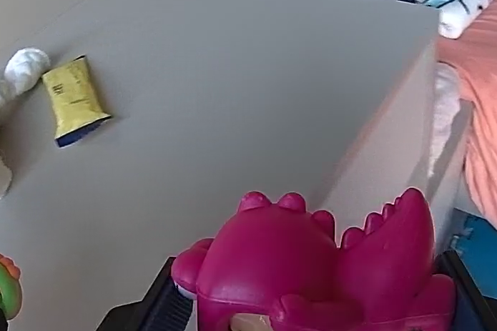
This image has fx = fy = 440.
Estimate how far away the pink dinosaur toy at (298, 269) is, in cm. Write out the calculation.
True span ≈ 6.0 cm
Edges: (172, 276), (432, 263)
Span in pixels = √((432 − 172)² + (276 − 263)²) = 260 px
Distance = focal length × true span ÷ span in pixels = 440 × 6.0 ÷ 260 = 10.2 cm
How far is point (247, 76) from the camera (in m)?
0.33
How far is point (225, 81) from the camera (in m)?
0.33
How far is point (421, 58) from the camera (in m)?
0.34
